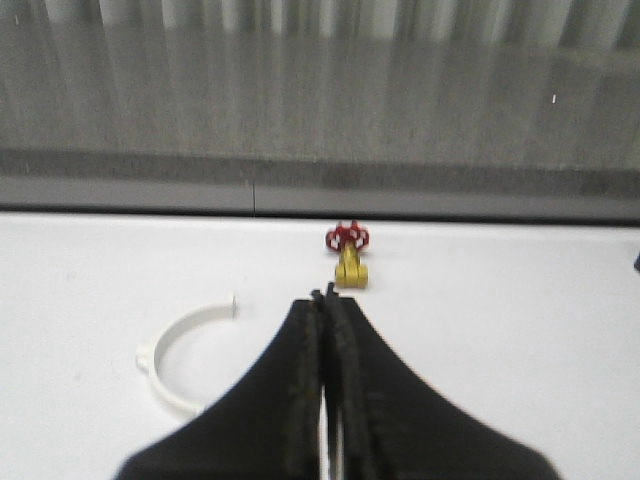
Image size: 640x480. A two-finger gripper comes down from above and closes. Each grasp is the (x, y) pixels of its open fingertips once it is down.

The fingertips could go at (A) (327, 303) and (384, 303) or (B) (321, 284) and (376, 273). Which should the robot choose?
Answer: B

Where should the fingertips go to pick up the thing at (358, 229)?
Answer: [[323, 256], [383, 247]]

